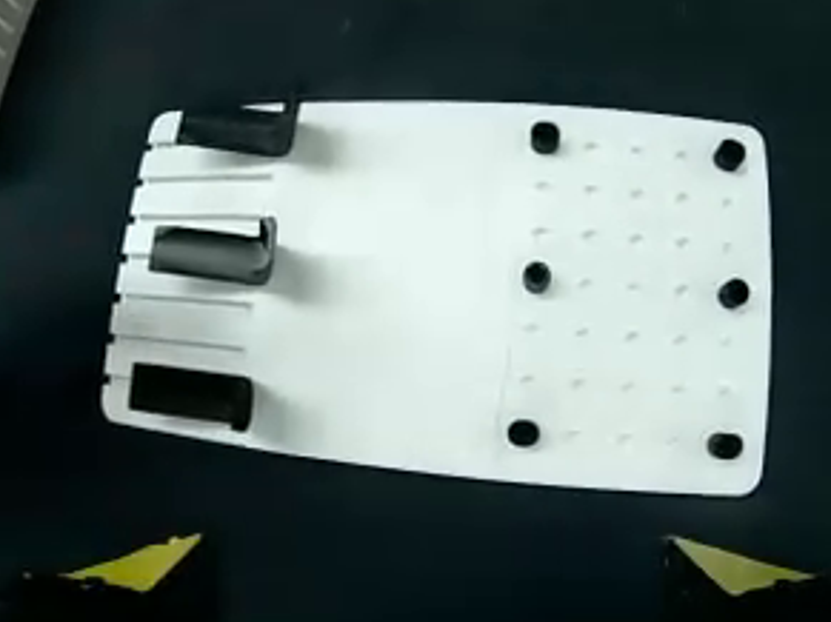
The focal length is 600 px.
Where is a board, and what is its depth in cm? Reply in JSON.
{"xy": [398, 312], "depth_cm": 24.4}
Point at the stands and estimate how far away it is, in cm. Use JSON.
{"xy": [209, 252], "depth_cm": 23.3}
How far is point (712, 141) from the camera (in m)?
0.234
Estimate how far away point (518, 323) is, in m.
0.236
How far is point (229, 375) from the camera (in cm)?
23.3
